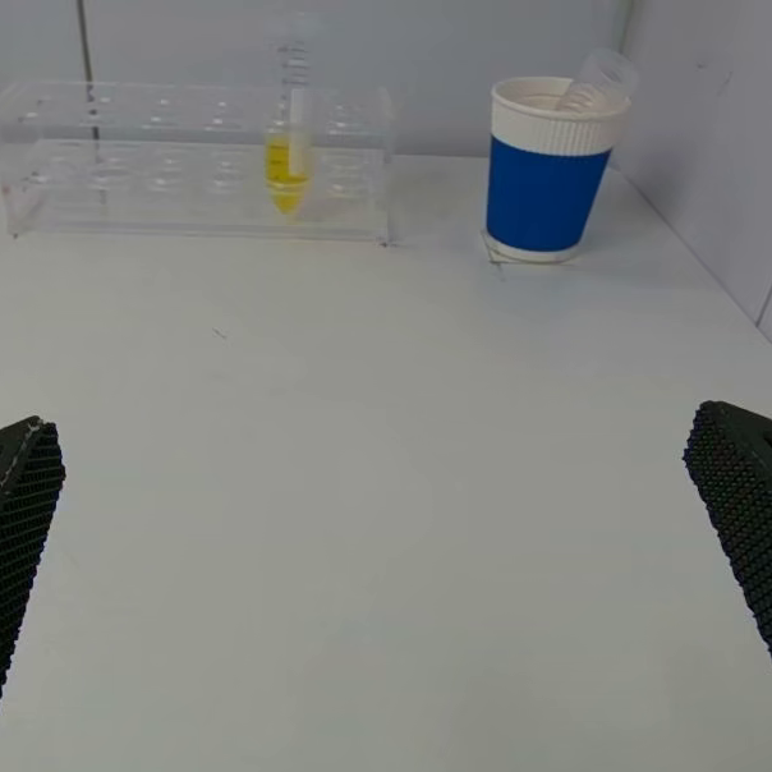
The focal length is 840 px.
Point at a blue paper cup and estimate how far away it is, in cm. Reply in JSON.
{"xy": [551, 142], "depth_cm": 45.3}
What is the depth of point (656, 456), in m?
0.36
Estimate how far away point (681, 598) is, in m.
0.29
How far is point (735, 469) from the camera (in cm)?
11.3
